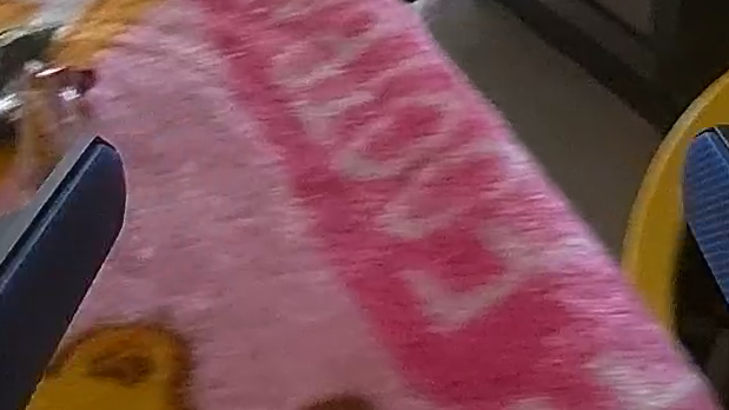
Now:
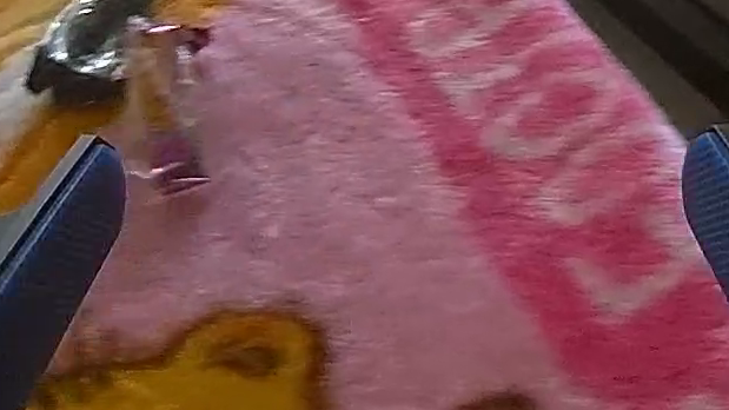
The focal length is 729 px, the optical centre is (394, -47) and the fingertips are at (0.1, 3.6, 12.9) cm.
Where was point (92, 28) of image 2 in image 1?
out of view
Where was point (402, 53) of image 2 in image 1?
[266, 85]
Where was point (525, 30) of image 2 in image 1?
[379, 58]
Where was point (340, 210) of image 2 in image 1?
[206, 231]
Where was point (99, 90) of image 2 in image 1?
[1, 130]
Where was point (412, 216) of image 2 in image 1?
[268, 235]
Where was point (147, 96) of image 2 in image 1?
[36, 134]
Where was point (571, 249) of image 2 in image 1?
[410, 262]
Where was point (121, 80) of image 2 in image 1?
[17, 121]
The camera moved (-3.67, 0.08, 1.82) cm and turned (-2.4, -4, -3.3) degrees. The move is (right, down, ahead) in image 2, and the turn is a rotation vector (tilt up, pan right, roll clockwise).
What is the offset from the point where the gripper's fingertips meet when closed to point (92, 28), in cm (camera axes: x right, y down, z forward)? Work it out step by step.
Match in image 1: out of view, so can't triangulate
Depth ≈ 29.7 cm
Right of the camera ≈ -13.2 cm
Down from the camera ≈ 3.3 cm
Offset = (right, down, depth) - fingertips = (-13.2, 3.3, 29.7) - (0.1, 3.6, 12.9) = (-13.3, -0.3, 16.8) cm
Would the fingertips close on that exact spot? no
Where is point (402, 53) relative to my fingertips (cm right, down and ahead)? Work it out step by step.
Match in image 1: (266, 85)
Lens distortion: small
Without the rotation = (266, 85) rotated by (2.4, 4, 3.3) degrees = (312, 47)
Shift in x = 312 - 402 = -90 px
Pixels from centre = 312 - 394 = -82 px
Depth = (focal length × move right - pixels from centre × move ahead) / shift = (729 × (-3.67) - (-82) × 1.82) / (-90) = (-2675.43 - (-149.24)) / (-90) = -2526.19 / (-90) = 28.1 cm
Right of the camera = (x - centre x) × depth / focal length = (402 - 394) × 28.1 / 729 = 0.3 cm
Down from the camera = (y - centre y) × depth / focal length = (53 - (-47)) × 28.1 / 729 = 3.9 cm
Offset = (right, down, depth) - fingertips = (0.3, 3.9, 28.1) - (0.1, 3.6, 12.9) = (0.2, 0.3, 15.2) cm
Would the fingertips close on that exact spot? no
